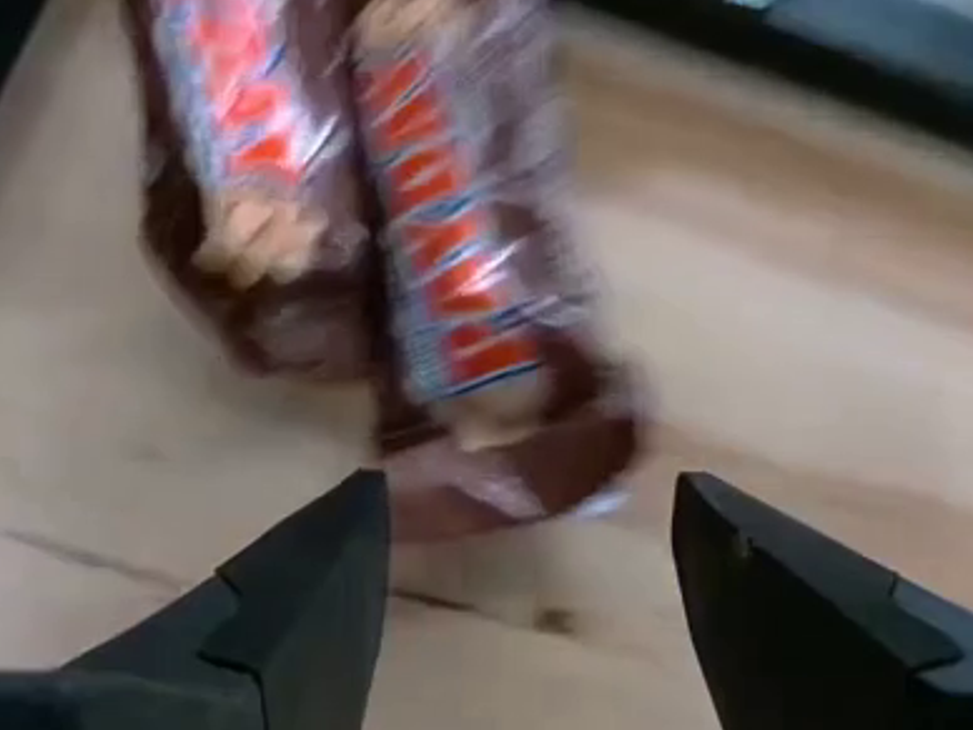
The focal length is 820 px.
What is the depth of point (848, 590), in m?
0.071
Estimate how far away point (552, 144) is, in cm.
13.4
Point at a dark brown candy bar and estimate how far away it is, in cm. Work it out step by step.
Position in the image: (257, 239)
Edge pixels: (147, 154), (355, 138)
Span in pixels = sqrt((355 - 147)^2 + (154 - 138)^2) = 209 px
Actual span: about 3.0 cm
Depth = focal length * actual span / span in pixels = 820 * 3.0 / 209 = 11.8 cm
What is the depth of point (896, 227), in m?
0.166
